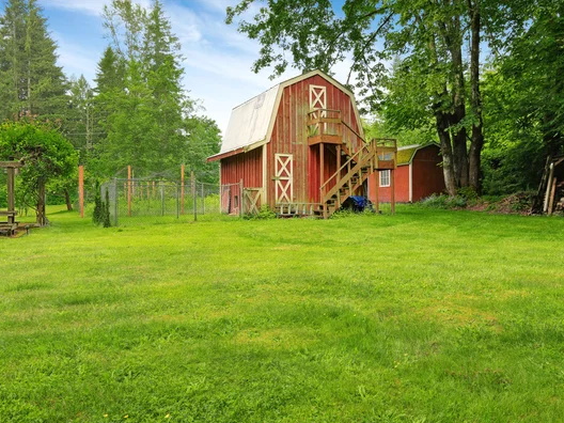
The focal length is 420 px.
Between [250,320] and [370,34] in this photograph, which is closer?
[250,320]

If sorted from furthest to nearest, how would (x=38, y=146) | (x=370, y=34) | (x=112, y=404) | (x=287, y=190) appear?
(x=370, y=34) > (x=287, y=190) > (x=38, y=146) > (x=112, y=404)

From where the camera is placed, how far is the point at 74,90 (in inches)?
1716

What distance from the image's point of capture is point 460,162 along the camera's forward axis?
20332 millimetres

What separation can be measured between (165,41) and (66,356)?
1473 inches

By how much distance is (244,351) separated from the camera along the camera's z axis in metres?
2.98

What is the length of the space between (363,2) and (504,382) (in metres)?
14.6

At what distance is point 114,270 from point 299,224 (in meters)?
7.53

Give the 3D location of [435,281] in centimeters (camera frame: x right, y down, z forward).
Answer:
(188, 86, 516)

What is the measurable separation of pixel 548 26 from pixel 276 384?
55.8 ft

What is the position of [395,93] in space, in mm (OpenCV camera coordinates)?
(4799, -4987, 17719)

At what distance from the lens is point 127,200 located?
16.9m

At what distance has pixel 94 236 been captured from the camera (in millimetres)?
10949

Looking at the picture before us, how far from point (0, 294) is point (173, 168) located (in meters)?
27.3

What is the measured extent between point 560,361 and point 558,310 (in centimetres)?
125

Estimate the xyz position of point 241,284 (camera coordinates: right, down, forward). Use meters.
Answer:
(-0.49, 0.89, 5.04)

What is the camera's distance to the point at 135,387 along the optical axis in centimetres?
247

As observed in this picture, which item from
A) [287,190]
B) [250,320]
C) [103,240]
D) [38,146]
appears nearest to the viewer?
[250,320]

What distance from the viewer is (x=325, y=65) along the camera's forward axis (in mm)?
21239

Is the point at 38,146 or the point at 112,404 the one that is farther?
the point at 38,146

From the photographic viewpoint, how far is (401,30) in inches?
730

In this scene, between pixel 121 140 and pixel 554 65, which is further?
pixel 121 140

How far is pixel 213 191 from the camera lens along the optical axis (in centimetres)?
1806
